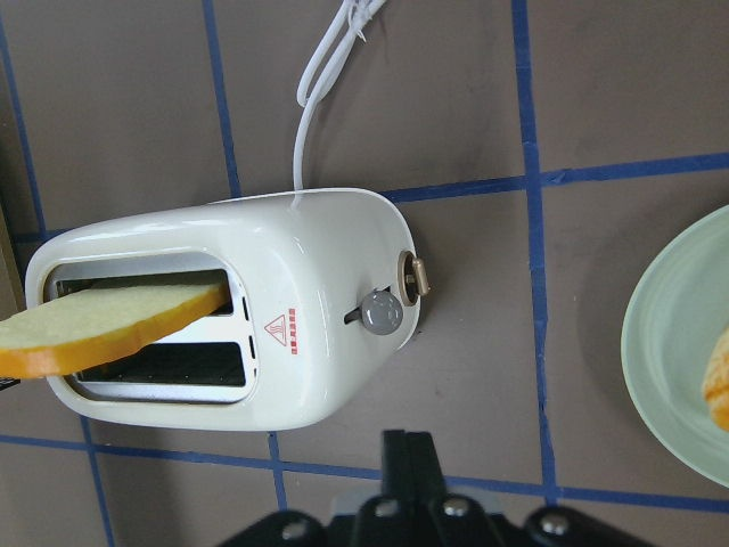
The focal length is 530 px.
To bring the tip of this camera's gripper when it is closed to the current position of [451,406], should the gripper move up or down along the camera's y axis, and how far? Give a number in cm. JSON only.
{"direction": "down", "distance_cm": 4.9}

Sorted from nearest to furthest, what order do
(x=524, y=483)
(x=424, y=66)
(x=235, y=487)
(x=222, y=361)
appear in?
(x=222, y=361), (x=424, y=66), (x=524, y=483), (x=235, y=487)

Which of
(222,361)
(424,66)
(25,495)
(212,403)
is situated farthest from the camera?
(25,495)

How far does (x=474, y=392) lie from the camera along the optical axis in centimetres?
41.8

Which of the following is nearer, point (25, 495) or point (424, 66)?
point (424, 66)

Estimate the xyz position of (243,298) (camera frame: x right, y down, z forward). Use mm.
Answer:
(-66, 13, 285)

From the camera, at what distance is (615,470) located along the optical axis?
39.2 cm

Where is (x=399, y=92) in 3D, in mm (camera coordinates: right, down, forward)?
(24, -134, 392)

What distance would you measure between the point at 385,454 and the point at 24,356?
17.7 centimetres

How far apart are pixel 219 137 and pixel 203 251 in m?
0.204

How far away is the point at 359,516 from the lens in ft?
0.369

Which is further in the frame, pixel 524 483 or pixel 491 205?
pixel 524 483

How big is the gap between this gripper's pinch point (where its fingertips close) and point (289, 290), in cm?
13.1

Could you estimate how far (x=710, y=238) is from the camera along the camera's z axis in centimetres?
32.8

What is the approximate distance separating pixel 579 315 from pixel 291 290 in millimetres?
220

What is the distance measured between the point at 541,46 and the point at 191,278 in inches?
10.74

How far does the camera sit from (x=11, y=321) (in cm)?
27.9

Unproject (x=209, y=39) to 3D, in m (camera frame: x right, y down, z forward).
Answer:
(-0.130, -0.194, 0.437)

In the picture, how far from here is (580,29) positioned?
1.126 ft

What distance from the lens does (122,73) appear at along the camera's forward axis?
18.66 inches

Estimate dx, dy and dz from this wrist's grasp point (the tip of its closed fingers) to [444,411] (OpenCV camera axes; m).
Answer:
(0.051, 0.055, 0.270)

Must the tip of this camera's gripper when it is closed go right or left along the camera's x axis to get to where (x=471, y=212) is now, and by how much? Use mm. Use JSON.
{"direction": "right", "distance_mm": 65}

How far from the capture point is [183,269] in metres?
0.294

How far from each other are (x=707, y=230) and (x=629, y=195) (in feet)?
0.169

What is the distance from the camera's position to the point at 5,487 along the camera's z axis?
0.661m

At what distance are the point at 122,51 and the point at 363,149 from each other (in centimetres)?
24.5

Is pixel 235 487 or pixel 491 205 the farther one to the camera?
pixel 235 487
